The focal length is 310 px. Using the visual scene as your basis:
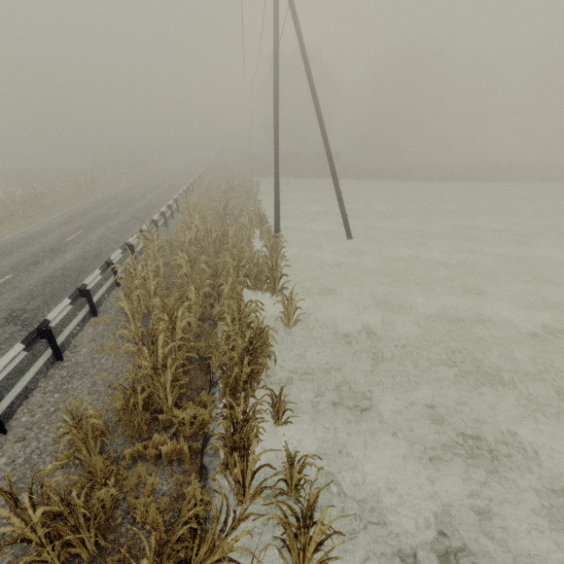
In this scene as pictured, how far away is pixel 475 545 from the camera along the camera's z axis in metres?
4.25

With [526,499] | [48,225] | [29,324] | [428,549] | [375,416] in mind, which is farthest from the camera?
[48,225]

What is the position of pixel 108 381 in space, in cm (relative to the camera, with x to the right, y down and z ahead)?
(-370, 214, 663)

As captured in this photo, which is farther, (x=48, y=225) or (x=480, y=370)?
(x=48, y=225)

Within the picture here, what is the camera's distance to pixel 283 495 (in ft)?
15.1

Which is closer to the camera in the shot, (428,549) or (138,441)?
(428,549)

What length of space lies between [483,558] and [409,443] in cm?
182

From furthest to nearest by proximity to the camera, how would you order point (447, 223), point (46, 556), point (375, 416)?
point (447, 223)
point (375, 416)
point (46, 556)

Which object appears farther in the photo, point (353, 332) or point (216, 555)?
point (353, 332)

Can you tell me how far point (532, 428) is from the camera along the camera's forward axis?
19.8ft

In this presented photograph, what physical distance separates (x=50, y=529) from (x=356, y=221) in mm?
21034

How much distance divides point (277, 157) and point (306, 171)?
86.0 ft

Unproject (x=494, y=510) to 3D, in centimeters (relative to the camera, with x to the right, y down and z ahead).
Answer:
(330, 354, 468)

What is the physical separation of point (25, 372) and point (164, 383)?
359 cm

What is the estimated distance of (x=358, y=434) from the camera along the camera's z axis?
19.5ft

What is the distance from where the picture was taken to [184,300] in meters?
9.03

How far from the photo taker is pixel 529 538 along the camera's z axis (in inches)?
170

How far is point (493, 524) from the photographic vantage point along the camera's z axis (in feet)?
14.7

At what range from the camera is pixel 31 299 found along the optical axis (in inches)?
380
